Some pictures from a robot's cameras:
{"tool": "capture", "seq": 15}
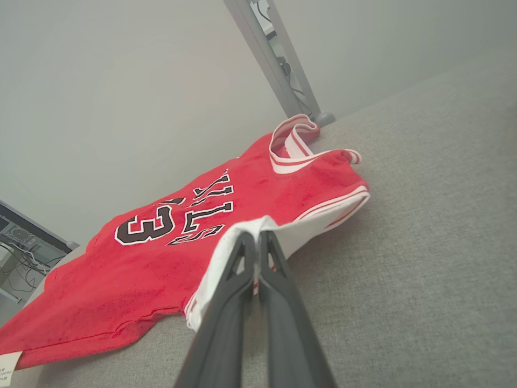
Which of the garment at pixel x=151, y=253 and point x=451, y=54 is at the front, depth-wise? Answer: The garment at pixel x=151, y=253.
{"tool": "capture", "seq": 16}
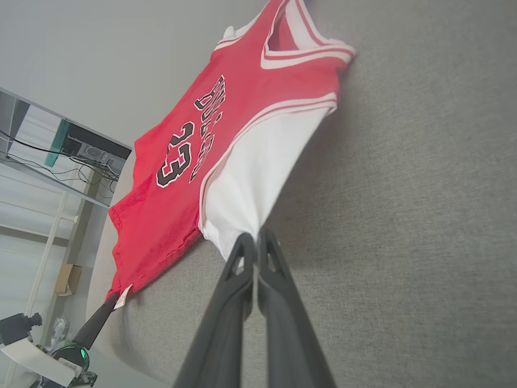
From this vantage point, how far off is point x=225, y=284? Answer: Looks like 7.7cm.
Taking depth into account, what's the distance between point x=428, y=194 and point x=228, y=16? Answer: That's roughly 71.3cm.
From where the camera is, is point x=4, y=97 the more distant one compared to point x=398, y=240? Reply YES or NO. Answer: YES.
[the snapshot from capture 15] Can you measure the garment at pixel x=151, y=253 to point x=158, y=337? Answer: About 8.7cm, straight-line.
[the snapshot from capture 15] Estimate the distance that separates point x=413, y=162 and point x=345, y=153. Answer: The distance is about 5.4cm.
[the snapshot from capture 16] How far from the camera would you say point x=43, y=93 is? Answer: About 81.0cm.
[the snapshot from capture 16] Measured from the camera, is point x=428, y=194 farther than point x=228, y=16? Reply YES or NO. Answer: NO.
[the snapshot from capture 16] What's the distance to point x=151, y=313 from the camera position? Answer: 33.1cm.
